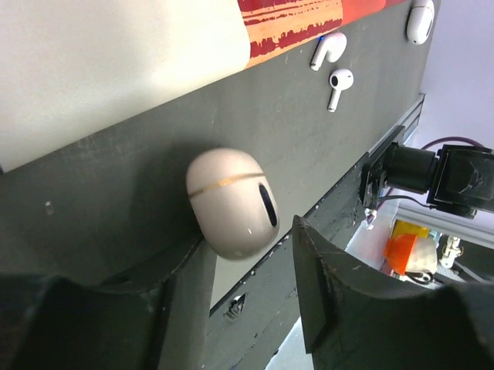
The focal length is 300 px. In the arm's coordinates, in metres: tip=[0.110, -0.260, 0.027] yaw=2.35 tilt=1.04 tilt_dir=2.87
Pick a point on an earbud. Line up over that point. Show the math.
Earbud: at (332, 46)
Where the gripper would land: (225, 214)
Offset right in the image ~ 0.100 m
Offset up in the image ~ 0.080 m
Image right, in the arm's axes = (cos(yaw), sin(yaw)) = (cos(2.35), sin(2.35)) = (-0.703, 0.711)
Image up, in the arm's axes = (-sin(yaw), cos(yaw)) = (-0.711, -0.703)
Move = offset right * image right + offset up * image up = 0.100 * (-0.703, 0.711) + 0.080 * (-0.711, -0.703) = (-0.127, 0.015) m
Target = tip + move = (0.110, -0.260) + (-0.127, 0.015) = (-0.017, -0.245) m
Distance to move = sqrt((-0.127)**2 + 0.015**2) = 0.128 m
Lined up before the move (within 0.02 m)? 0.128 >= 0.02, so no
